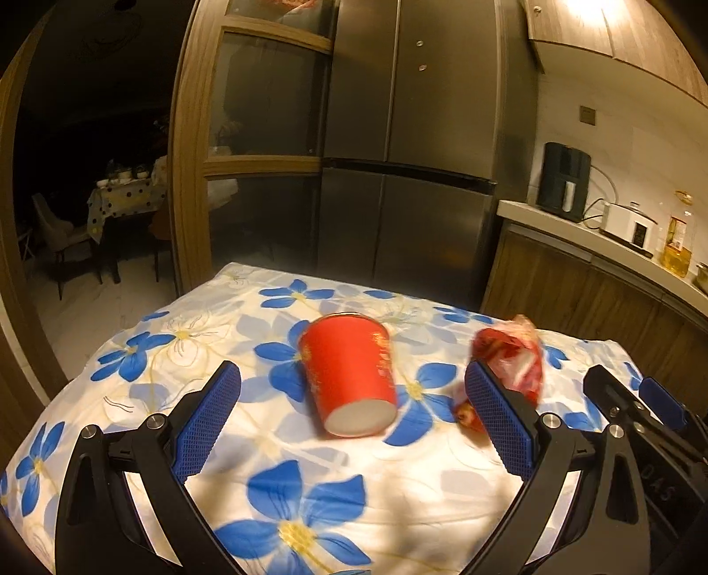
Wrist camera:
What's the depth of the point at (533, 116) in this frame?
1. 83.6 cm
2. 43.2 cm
1
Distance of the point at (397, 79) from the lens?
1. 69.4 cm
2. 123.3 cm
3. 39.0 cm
1
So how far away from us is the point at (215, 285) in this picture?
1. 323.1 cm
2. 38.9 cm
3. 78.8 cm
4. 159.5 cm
2
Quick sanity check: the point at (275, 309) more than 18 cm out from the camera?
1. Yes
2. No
1
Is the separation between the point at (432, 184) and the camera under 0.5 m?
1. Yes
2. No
2
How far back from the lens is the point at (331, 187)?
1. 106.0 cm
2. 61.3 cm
1
